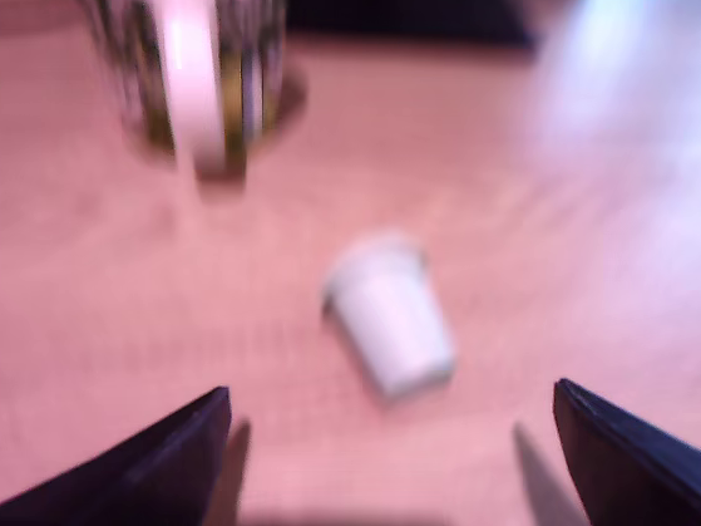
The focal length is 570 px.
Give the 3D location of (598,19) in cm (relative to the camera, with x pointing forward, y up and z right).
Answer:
(39.7, 16.9, 17.2)

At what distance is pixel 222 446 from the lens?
12.6 cm

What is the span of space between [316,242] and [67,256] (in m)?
0.086

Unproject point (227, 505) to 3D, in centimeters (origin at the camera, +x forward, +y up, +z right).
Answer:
(14.5, -6.1, -3.1)

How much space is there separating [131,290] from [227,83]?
3.47 inches

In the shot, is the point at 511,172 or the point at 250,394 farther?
the point at 511,172

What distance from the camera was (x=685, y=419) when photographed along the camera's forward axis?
174 mm

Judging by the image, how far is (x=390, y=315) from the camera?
0.163 meters

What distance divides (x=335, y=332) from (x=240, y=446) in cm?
4.8

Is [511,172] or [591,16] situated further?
[591,16]

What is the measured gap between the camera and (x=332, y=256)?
21.0cm

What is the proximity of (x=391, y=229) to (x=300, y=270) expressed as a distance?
0.140ft

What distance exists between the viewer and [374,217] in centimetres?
22.8

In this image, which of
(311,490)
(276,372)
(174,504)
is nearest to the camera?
(174,504)

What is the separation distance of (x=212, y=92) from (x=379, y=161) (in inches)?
3.46

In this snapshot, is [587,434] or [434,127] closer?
[587,434]

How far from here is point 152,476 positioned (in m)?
0.097

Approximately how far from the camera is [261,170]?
9.54 inches

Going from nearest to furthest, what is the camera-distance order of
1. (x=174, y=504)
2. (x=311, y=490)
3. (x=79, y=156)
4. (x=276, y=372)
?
(x=174, y=504)
(x=311, y=490)
(x=276, y=372)
(x=79, y=156)

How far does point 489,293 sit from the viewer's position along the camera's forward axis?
204 mm

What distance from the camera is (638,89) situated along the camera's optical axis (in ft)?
1.074

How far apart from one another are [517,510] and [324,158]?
0.161 metres

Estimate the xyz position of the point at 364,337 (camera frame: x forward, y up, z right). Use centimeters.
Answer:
(16.8, -2.2, 0.4)
